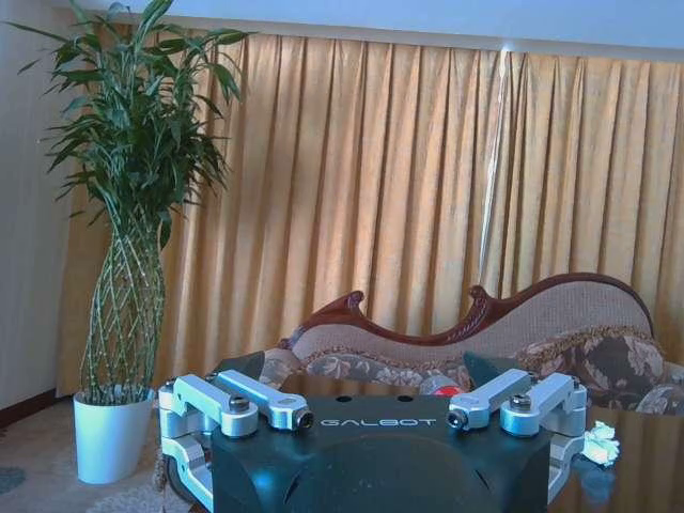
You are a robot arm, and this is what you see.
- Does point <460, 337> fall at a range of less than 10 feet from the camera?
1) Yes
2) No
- 1
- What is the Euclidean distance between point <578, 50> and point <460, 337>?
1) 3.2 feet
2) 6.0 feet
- 2
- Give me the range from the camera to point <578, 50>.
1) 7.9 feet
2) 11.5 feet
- 1
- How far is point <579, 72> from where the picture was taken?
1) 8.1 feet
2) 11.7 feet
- 1
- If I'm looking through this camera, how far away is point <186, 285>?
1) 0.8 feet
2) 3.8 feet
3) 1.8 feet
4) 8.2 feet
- 4
